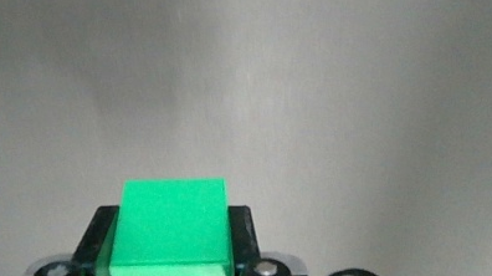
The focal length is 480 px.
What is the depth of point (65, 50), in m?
0.246
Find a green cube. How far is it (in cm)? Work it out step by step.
Pixel: (172, 246)
Edges: (110, 258), (231, 256)
Span in pixels = √((231 − 110)² + (258 − 256)²) = 121 px
Real span ≈ 3.3 cm
Distance from the camera = focal length × real span / span in pixels = 480 × 3.3 / 121 = 13.1 cm
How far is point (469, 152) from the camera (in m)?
0.301
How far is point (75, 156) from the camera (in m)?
0.287
